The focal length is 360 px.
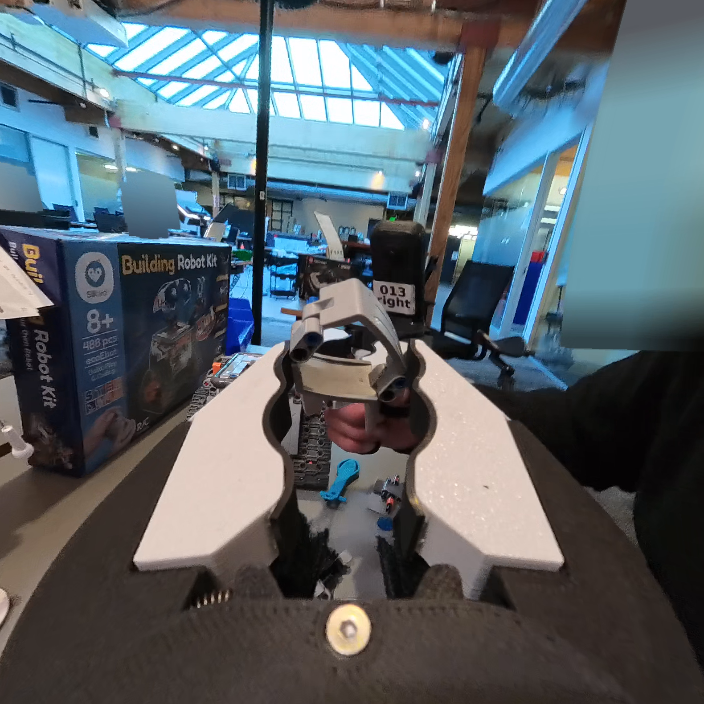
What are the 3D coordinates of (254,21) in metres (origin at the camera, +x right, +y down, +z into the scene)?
(-0.965, -3.176, 3.791)

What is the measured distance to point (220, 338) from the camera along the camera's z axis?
0.60 metres

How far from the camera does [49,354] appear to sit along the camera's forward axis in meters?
0.31

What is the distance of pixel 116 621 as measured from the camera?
0.05m

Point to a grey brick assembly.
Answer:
(342,351)

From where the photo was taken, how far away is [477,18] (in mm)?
3606

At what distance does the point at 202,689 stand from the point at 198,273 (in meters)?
0.51

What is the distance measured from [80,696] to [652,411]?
43.0 cm

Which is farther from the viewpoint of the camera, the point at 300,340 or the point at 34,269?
the point at 34,269

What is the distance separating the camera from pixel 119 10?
388.5 centimetres

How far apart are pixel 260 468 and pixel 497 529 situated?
0.161ft

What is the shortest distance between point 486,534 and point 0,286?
13.52 inches

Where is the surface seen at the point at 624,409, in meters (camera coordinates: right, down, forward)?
(0.267, 0.059, 0.351)

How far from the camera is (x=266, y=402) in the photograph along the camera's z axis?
97 millimetres

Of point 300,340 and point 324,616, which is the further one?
point 300,340

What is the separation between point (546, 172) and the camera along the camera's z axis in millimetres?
4674

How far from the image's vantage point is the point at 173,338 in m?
0.46
